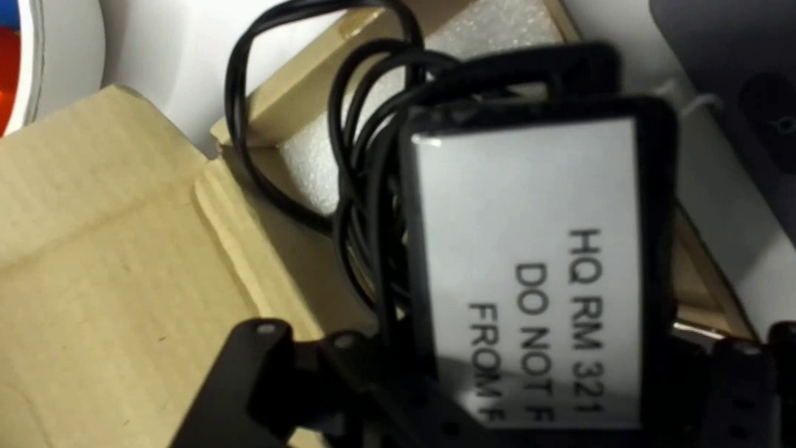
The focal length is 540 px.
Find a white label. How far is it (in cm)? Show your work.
Position in the image: (529, 196)
Edge pixels: (428, 288), (641, 272)
Apparent size = sqrt((641 - 428)^2 + (288 - 272)^2) = 214 px
Physical size: about 3.8 cm
Depth = focal length * physical size / apparent size = 540 * 3.8 / 214 = 9.6 cm
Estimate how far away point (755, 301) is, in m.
0.173
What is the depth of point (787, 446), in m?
0.110
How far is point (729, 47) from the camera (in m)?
0.160
